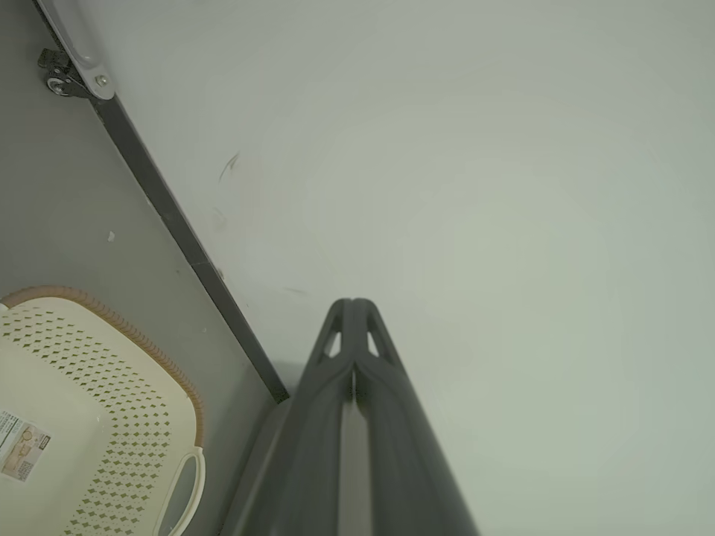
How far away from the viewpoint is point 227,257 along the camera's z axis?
2.254 feet

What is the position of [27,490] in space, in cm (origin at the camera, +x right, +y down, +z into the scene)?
(-37.0, 25.1, 38.9)

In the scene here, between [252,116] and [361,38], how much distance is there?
18.7cm

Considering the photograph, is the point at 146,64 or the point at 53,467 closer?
the point at 53,467

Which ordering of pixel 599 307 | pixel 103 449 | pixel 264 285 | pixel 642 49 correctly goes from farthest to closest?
pixel 264 285 → pixel 599 307 → pixel 103 449 → pixel 642 49

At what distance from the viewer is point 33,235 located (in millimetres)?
450

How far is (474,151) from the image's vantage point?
50.6 centimetres

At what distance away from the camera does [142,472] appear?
0.433 meters

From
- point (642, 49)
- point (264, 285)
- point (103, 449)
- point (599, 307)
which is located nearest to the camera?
point (642, 49)

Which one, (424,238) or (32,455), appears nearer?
(32,455)

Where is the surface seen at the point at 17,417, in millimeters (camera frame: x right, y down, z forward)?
(-385, 170, 395)

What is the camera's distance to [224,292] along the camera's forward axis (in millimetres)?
742

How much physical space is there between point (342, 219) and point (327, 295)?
17.2 centimetres

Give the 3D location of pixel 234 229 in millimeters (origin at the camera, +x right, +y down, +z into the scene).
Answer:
(-218, -68, 646)

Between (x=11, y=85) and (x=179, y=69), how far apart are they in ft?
0.700

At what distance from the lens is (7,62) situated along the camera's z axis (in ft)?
1.431

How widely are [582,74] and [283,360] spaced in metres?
0.759

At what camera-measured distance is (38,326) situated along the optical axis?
376 millimetres

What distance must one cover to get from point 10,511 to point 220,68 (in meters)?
0.577

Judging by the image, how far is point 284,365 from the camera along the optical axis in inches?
33.60

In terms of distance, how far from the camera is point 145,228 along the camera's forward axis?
630mm

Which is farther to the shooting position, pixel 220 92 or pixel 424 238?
pixel 424 238

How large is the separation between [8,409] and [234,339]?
1.480 feet
